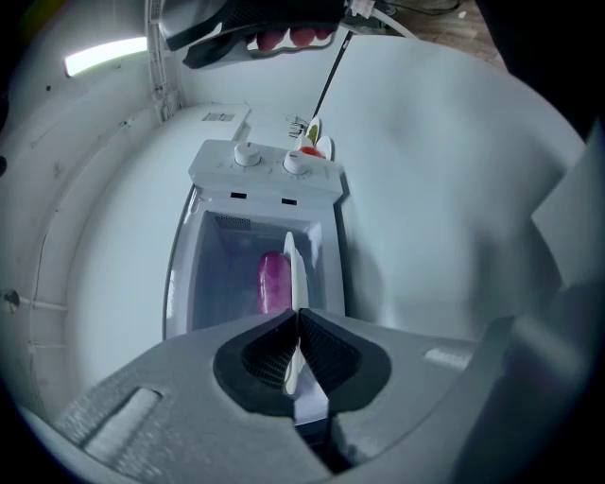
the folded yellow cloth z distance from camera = no folded yellow cloth in view
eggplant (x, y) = (273, 281)
